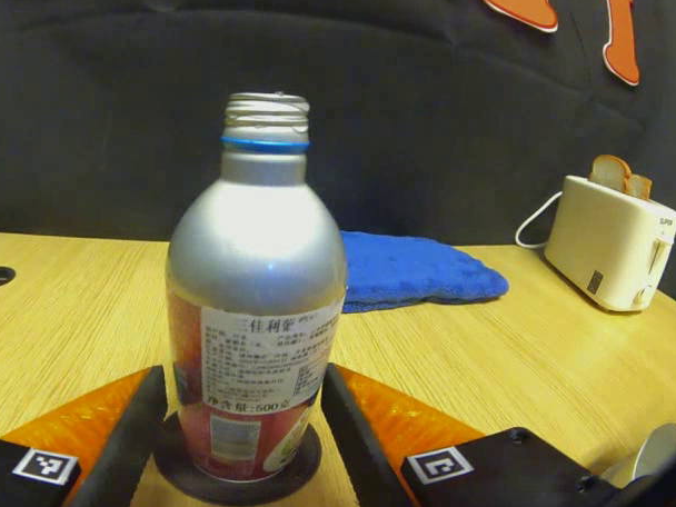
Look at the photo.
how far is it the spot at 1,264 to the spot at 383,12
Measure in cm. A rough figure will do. About 54 centimetres.
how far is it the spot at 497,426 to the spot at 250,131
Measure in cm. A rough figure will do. About 26 centimetres.
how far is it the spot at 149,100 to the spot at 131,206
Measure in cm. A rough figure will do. About 14 centimetres.
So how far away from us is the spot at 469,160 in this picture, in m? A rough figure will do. Estimated at 0.44 metres.
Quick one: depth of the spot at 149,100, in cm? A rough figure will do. Estimated at 30 centimetres.
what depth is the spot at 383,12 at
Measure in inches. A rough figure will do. Approximately 12 inches.
